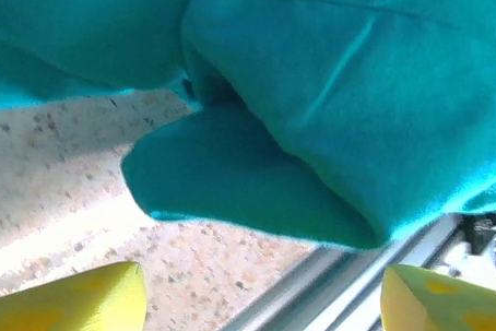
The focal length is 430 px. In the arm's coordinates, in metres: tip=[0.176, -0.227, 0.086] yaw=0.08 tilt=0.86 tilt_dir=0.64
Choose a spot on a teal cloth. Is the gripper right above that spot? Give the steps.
Teal cloth: pixel (384, 32)
Where the gripper would land: (112, 218)
Offset right in the image ≈ 0.021 m
Offset up in the image ≈ 0.056 m
Image right, in the arm's axes = (cos(yaw), sin(yaw)) = (cos(0.08), sin(0.08)) = (0.997, 0.080)
Image up, in the arm's axes = (-sin(yaw), cos(yaw)) = (-0.080, 0.997)
Move = offset right * image right + offset up * image up = 0.021 * (0.997, 0.080) + 0.056 * (-0.080, 0.997) = (0.016, 0.058) m
Target = tip + move = (0.176, -0.227) + (0.016, 0.058) = (0.192, -0.169) m
Distance to move = sqrt(0.016^2 + 0.058^2) = 0.060 m
Lined up (within 0.02 m)? 0.060 >= 0.02, so no
